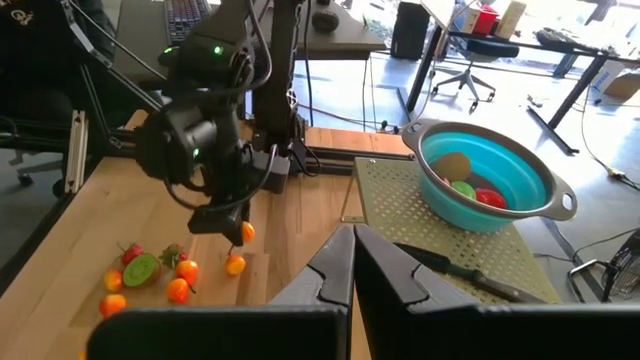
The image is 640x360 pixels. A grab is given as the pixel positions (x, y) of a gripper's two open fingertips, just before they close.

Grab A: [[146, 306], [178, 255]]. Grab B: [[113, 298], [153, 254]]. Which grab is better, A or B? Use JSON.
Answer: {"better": "B", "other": "slips"}

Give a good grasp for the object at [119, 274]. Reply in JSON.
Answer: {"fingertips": [[113, 264], [168, 274]]}

